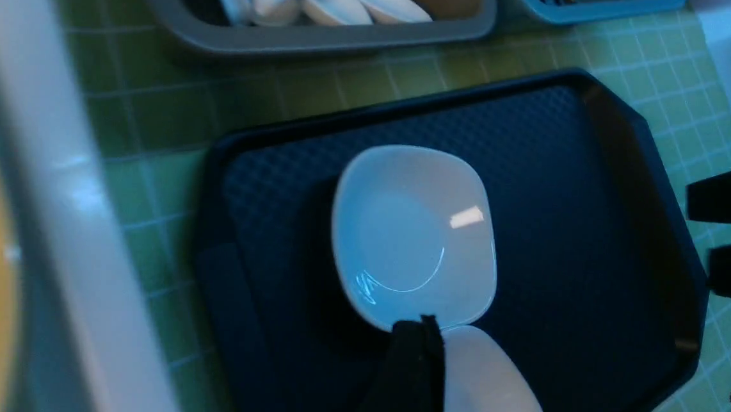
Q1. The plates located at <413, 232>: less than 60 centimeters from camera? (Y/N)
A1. Y.

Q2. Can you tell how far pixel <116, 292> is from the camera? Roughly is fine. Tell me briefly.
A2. Roughly 18 centimeters from the viewpoint.

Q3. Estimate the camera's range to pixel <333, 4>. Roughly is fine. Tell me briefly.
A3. Roughly 37 centimeters from the viewpoint.

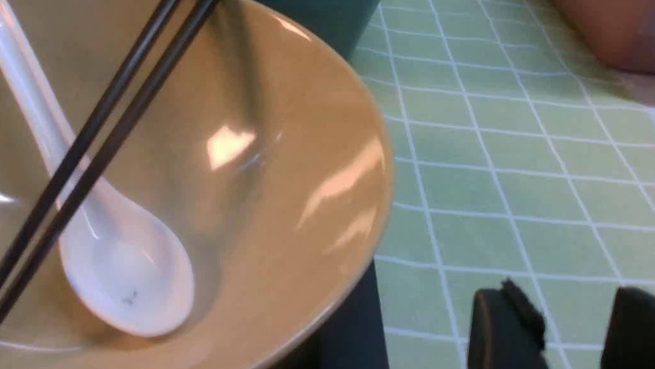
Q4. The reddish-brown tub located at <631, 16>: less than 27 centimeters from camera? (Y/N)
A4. N.

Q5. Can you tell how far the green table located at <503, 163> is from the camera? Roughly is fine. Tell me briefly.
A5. Roughly 36 centimeters from the viewpoint.

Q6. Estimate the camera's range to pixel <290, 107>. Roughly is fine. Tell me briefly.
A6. Roughly 27 centimeters from the viewpoint.

